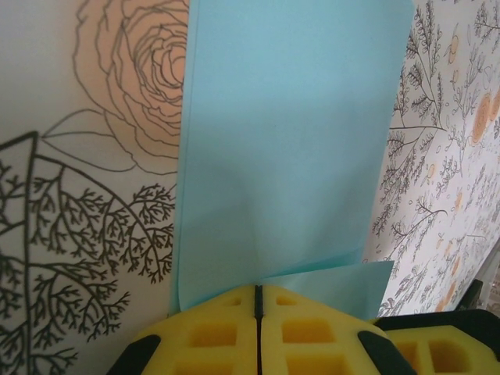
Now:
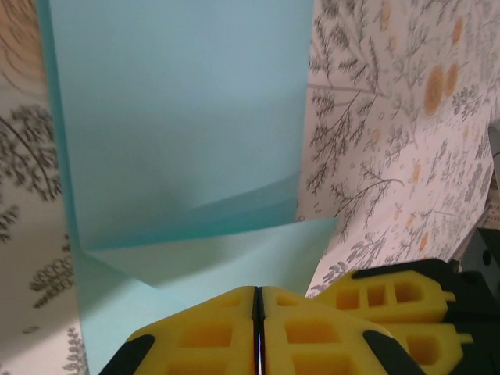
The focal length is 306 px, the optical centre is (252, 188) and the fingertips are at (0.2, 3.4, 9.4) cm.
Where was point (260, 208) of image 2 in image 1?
[334, 258]
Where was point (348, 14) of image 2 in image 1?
[424, 52]
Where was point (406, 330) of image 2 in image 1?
out of view
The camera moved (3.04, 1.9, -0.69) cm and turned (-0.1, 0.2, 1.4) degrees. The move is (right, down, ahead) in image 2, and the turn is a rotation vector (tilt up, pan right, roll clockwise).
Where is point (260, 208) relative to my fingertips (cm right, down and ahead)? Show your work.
In image 1: (334, 258)
Lens distortion: small
Corrected for the turn = (334, 258) rotated by (0.1, -0.2, -1.4) degrees = (335, 255)
Shift in x = 335 - 260 = 75 px
Pixels from centre = 335 - 252 = 83 px
Depth = (focal length · move right - pixels from centre · move ahead) / shift = (306 · 3.04 - 83 · (-0.69)) / 75 = (930.24 - (-57.27)) / 75 = 987.51 / 75 = 13.2 cm
Right of the camera = (x - centre x) · depth / focal length = (260 - 252) · 13.2 / 306 = 0.3 cm
Down from the camera = (y - centre y) · depth / focal length = (208 - 188) · 13.2 / 306 = 0.9 cm
From the fingertips = (right, down, depth) - fingertips = (0.3, 0.9, 13.2) - (0.2, 3.4, 9.4) = (0.1, -2.5, 3.8) cm
Between the fingers? no
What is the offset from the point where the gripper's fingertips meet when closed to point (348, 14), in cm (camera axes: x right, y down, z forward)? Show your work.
In image 1: (424, 52)
Lens distortion: small
Corrected for the turn = (424, 52) rotated by (0.1, -0.2, -1.4) degrees = (419, 47)
Shift in x = 419 - 348 = 71 px
Pixels from centre = 419 - 252 = 167 px
Depth = (focal length · move right - pixels from centre · move ahead) / shift = (306 · 3.04 - 167 · (-0.69)) / 71 = (930.24 - (-115.23)) / 71 = 1045.47 / 71 = 14.7 cm
Right of the camera = (x - centre x) · depth / focal length = (348 - 252) · 14.7 / 306 = 4.6 cm
Down from the camera = (y - centre y) · depth / focal length = (14 - 188) · 14.7 / 306 = -8.4 cm
From the fingertips = (right, down, depth) - fingertips = (4.6, -8.4, 14.7) - (0.2, 3.4, 9.4) = (4.4, -11.8, 5.3) cm
Between the fingers? no
